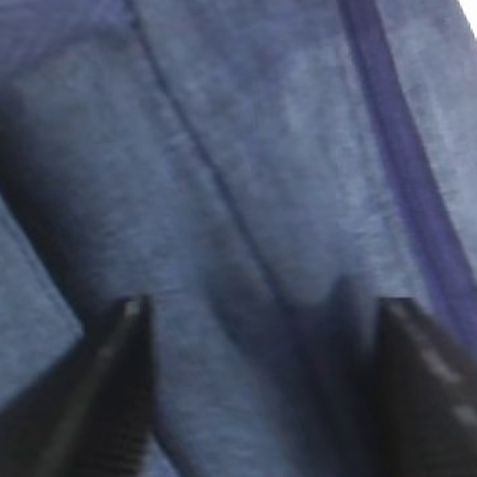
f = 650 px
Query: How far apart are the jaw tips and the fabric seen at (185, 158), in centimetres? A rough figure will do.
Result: 4 cm
